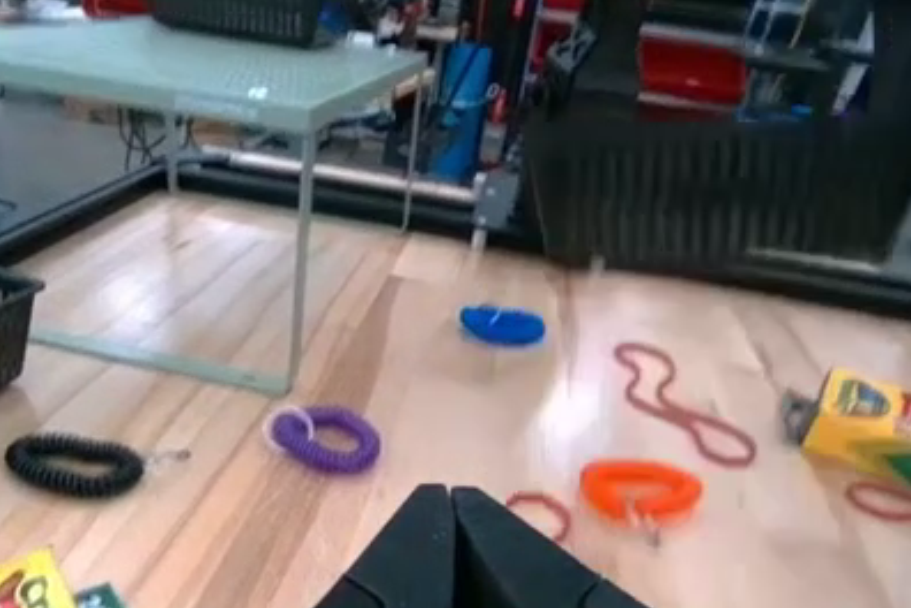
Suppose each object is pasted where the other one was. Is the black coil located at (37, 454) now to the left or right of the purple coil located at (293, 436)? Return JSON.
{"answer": "right"}
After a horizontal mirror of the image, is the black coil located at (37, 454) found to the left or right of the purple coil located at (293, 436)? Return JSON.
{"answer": "right"}
